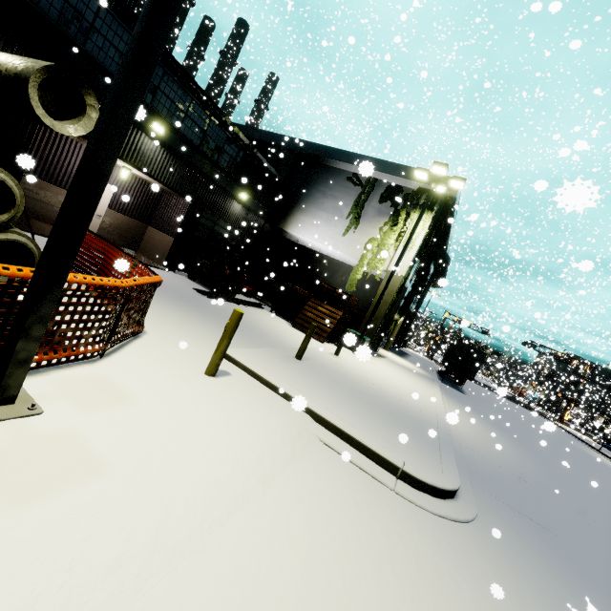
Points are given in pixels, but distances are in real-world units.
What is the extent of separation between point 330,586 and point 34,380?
370 centimetres

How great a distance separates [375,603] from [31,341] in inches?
155

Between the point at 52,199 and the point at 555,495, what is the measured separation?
64.6 ft

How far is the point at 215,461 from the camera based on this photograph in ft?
11.3

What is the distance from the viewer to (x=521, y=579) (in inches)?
164

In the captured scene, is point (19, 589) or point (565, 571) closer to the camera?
point (19, 589)

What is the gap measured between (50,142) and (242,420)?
42.7ft

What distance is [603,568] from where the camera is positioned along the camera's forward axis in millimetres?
5652

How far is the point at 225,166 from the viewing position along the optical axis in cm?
1578

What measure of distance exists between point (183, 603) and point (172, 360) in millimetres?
3864

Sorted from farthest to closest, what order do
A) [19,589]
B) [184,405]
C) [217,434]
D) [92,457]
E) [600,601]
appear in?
[600,601] → [184,405] → [217,434] → [92,457] → [19,589]

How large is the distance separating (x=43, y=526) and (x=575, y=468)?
20380 millimetres

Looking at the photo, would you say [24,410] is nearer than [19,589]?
No

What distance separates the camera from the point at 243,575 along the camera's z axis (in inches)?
98.3

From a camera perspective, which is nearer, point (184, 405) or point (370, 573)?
point (370, 573)

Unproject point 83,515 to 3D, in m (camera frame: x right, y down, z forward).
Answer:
(-1.62, 1.53, 2.23)

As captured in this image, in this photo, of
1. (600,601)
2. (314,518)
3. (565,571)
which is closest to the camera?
(314,518)

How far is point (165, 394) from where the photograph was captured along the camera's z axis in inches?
169

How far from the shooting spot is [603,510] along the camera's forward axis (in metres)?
9.66

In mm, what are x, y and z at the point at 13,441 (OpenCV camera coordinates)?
(-2452, 1144, 2568)

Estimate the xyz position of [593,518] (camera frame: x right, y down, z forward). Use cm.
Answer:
(781, 579, 829)

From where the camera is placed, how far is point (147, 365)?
488 centimetres

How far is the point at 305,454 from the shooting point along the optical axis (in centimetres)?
470
